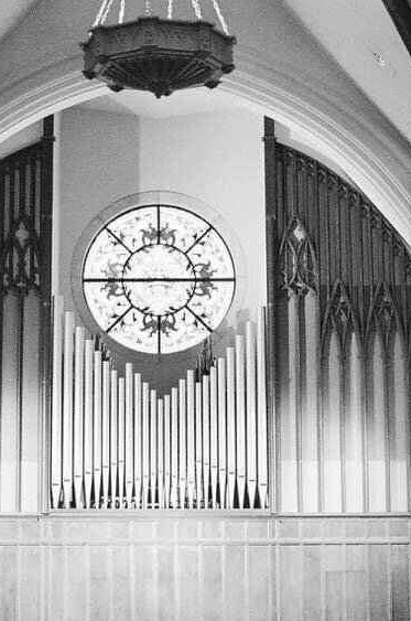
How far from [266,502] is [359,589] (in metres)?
1.53

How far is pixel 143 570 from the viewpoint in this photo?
1862 centimetres

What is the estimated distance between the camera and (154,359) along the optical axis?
19721 mm

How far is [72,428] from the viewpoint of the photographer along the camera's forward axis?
1877cm

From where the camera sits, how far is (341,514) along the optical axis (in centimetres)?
1873

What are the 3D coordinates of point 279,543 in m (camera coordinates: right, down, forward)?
(0.89, 2.82, 18.68)

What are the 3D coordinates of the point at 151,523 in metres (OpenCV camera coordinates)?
(-0.66, 2.59, 18.72)

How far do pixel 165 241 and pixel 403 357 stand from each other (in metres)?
3.49

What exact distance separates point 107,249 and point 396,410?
429 centimetres

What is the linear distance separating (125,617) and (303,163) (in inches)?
239

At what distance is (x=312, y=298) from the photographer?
63.3 feet

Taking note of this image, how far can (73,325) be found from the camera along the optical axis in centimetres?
1912

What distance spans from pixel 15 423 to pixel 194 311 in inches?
109

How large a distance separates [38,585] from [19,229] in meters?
4.44

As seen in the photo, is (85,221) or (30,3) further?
(85,221)

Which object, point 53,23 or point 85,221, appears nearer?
point 53,23

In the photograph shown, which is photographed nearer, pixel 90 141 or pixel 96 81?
pixel 96 81

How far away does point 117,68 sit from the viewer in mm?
11574

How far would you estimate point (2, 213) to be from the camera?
1943 cm

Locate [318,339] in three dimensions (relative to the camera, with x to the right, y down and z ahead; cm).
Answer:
(142, 36, 1923)

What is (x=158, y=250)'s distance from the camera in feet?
66.0
